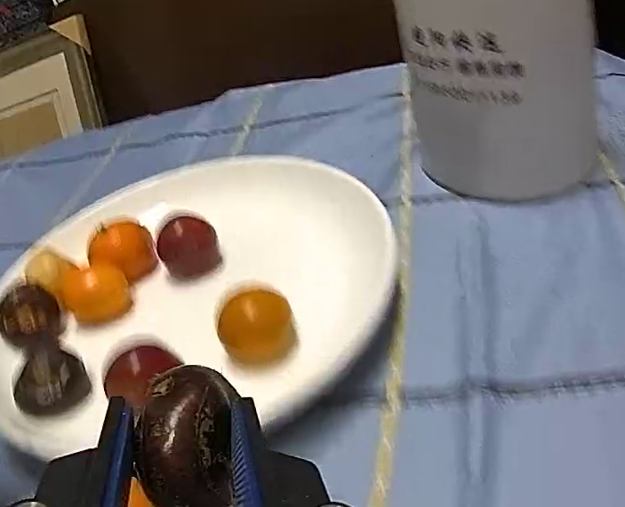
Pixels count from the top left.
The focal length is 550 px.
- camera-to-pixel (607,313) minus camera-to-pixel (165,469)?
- 14.8 cm.
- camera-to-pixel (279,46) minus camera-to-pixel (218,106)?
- 50.7 cm.
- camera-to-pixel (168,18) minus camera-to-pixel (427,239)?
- 74.0 cm.
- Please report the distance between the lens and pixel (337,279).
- 30.9 cm.
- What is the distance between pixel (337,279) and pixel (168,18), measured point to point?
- 97.9 cm.
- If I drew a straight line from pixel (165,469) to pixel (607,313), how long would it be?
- 23.9 cm.
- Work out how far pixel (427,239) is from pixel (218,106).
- 34.3 cm.
